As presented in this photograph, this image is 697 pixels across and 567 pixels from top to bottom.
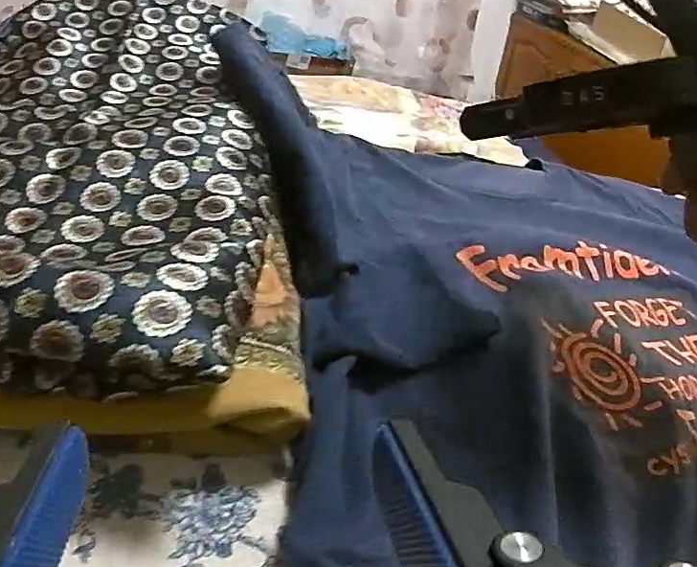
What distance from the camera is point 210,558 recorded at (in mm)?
174

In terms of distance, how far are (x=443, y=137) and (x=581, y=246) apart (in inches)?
41.17

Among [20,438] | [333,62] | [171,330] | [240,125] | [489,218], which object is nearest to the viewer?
[171,330]

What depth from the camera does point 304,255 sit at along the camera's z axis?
10.49 inches

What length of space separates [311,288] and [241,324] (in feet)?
0.24

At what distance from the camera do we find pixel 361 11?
2053mm

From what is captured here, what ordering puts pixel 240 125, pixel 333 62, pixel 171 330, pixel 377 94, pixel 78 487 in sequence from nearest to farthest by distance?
pixel 78 487
pixel 171 330
pixel 240 125
pixel 377 94
pixel 333 62

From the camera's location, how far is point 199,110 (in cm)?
27.8

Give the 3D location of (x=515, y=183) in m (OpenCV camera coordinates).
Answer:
(0.141, -0.082, 0.474)

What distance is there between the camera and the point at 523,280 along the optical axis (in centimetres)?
34.9

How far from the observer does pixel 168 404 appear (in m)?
0.18

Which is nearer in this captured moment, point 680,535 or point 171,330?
point 171,330

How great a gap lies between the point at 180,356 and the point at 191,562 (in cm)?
7.2

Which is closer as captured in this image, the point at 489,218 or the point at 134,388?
the point at 134,388

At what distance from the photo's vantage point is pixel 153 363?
156 millimetres

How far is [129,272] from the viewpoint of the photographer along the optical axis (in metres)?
0.17

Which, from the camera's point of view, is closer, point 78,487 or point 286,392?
point 78,487

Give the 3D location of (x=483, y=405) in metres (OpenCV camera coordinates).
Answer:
(0.062, 0.054, 0.256)

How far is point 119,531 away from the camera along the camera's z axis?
172mm

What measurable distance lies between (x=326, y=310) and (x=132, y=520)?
0.399ft

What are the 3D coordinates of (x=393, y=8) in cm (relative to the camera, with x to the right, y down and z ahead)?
(20.8, -103.9, 207.5)

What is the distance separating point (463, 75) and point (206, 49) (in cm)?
217.1

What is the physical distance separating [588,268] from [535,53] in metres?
2.07
